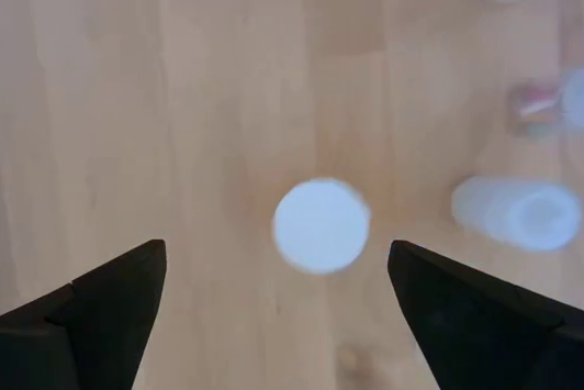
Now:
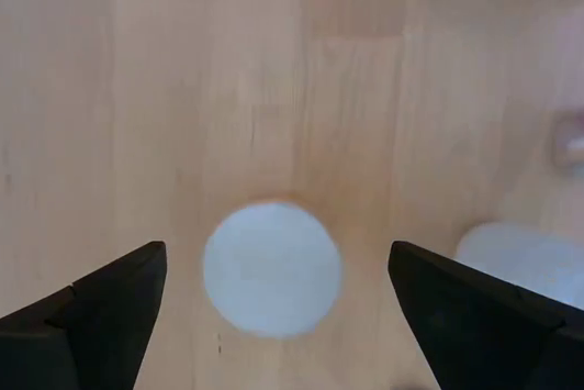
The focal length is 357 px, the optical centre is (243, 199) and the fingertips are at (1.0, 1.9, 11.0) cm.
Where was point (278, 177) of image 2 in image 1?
[306, 163]
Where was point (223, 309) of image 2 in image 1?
[300, 260]
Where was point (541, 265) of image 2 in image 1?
[514, 202]
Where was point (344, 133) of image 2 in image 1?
[352, 125]
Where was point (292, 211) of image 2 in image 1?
[328, 186]
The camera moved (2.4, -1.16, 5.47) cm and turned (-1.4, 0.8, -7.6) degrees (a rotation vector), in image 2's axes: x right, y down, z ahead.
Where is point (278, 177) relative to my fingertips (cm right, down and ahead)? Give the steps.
Same point in image 1: (306, 163)
Lens distortion: small
Corrected for the turn = (306, 163) rotated by (1.4, -0.8, 7.6) degrees = (306, 163)
Parallax in x = 306 - 278 = 28 px
Pixels from centre = 306 - 243 = 63 px
Depth = (focal length · move right - pixels from centre · move ahead) / parallax = (357 · 2.4 - 63 · 5.47) / 28 = (856.8 - 344.61) / 28 = 512.19 / 28 = 18.3 cm
Right of the camera = (x - centre x) · depth / focal length = (278 - 243) · 18.3 / 357 = 1.8 cm
Down from the camera = (y - centre y) · depth / focal length = (177 - 199) · 18.3 / 357 = -1.1 cm
From the fingertips = (right, down, depth) - fingertips = (1.8, -1.1, 18.3) - (1.0, 1.9, 11.0) = (0.8, -3.0, 7.3) cm
Between the fingers? no
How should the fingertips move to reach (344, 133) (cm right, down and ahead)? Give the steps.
Same point in image 1: (352, 125)
Lens distortion: small, but the shift is too small to rely on once the turn is undone
Estimated depth ≈ 17.2 cm
Right of the camera = (x - centre x) · depth / focal length = (344 - 243) · 17.2 / 357 = 4.9 cm
Down from the camera = (y - centre y) · depth / focal length = (133 - 199) · 17.2 / 357 = -3.2 cm
From the fingertips = (right, down, depth) - fingertips = (4.9, -3.2, 17.2) - (1.0, 1.9, 11.0) = (3.9, -5.1, 6.2) cm
Between the fingers? no
